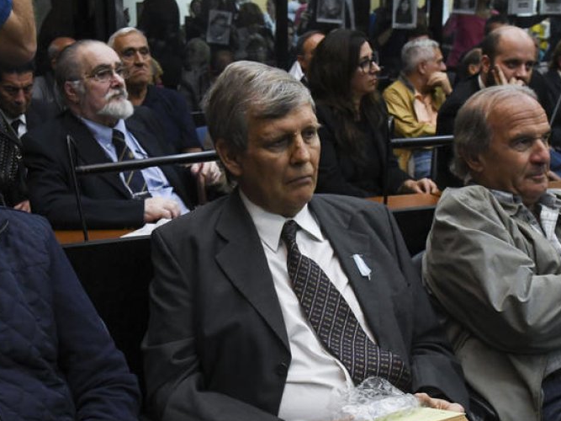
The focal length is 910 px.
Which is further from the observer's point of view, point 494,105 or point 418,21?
point 418,21

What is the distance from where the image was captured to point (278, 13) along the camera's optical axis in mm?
8871

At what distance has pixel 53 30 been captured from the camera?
26.4ft

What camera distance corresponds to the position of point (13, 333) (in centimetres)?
218

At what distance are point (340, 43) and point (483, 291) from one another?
9.45ft

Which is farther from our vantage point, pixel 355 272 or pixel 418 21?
pixel 418 21

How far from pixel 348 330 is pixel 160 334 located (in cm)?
51

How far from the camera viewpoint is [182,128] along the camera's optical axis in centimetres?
576

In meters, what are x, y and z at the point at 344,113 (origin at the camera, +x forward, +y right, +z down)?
(5.15, 0.36, -0.55)

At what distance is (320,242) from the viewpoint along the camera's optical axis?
2.67 metres

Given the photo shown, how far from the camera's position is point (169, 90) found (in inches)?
233

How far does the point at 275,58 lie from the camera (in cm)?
897

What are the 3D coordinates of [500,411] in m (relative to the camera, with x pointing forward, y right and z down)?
(2.62, 0.63, 0.57)

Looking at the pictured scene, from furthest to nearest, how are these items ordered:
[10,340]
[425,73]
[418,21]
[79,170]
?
[418,21] > [425,73] > [79,170] > [10,340]

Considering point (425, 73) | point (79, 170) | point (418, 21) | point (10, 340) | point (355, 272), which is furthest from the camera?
point (418, 21)

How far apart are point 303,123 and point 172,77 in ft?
20.1

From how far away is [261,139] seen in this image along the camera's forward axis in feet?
8.47

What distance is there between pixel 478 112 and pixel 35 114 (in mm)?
3123

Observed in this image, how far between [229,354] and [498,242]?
0.86m

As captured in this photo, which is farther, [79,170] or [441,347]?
[79,170]

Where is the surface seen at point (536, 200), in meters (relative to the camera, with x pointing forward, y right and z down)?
(2.97, 0.83, -0.03)

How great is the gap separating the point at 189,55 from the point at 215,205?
240 inches

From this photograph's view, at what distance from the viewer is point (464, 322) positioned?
277 centimetres
